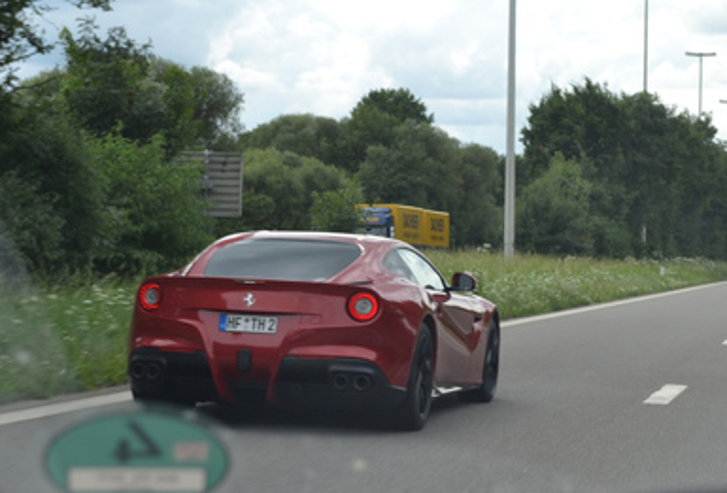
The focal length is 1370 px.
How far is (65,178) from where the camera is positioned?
26.4 metres

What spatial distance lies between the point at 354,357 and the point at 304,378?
31 centimetres

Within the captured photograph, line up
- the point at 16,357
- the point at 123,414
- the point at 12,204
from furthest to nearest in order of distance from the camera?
the point at 12,204 > the point at 16,357 > the point at 123,414

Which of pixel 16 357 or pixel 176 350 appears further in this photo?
pixel 16 357

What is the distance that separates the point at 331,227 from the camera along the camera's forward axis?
43.8m

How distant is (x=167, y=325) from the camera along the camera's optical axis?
8.27 m

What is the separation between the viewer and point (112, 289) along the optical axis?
1618 centimetres

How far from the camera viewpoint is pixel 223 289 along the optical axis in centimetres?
827

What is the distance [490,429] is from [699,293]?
32.1 m

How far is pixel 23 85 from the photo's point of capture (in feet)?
82.7

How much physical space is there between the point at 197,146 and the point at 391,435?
3752cm

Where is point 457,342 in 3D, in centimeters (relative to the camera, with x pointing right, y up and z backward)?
(67, -68, -973)

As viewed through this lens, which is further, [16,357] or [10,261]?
[10,261]

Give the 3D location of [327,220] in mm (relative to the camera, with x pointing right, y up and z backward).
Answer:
(-1112, 822, -42734)

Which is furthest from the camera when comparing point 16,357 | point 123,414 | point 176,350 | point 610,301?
point 610,301

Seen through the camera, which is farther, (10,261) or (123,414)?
(10,261)

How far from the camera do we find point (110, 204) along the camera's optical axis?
30.5 meters

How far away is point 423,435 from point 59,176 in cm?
1914

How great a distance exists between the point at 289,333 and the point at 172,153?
34426 millimetres

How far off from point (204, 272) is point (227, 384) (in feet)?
2.88

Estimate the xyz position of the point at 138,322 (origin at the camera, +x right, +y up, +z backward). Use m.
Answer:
(-1.36, -0.46, -8.37)

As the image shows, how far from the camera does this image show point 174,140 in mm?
42779

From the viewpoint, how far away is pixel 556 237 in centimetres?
6486
